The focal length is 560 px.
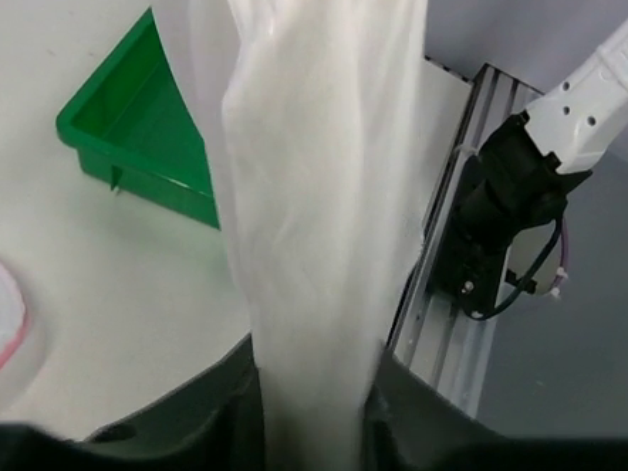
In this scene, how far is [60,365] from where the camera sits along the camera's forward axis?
40.2 cm

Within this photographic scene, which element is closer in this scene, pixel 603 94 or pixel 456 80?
pixel 603 94

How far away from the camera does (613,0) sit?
0.639 metres

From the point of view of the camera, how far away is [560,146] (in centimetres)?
43.3

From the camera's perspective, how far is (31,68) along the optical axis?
0.533 metres

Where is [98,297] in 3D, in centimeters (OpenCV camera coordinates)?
(-16.7, 4.8, 43.7)

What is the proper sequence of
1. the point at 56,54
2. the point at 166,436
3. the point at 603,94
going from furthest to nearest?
the point at 56,54, the point at 603,94, the point at 166,436

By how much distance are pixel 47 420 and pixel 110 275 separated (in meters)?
0.118

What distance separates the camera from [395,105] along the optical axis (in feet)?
0.367

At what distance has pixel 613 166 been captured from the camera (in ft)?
2.405

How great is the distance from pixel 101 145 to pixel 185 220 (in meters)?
0.095

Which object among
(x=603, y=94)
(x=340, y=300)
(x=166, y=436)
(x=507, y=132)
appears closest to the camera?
(x=166, y=436)

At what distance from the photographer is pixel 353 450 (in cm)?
10.7

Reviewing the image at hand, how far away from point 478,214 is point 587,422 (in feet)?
0.738

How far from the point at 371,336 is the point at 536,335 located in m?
0.492

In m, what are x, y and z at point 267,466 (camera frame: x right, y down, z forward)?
(-0.009, 0.047, 0.112)

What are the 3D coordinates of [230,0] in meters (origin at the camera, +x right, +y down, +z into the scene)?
(-0.015, -0.043, 0.104)

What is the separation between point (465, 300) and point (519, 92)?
1.203ft

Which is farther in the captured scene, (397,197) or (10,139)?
(10,139)

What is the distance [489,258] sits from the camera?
1.806 feet

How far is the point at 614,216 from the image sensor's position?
68.1 centimetres

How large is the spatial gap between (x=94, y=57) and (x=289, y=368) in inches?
21.20

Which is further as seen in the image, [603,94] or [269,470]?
[603,94]
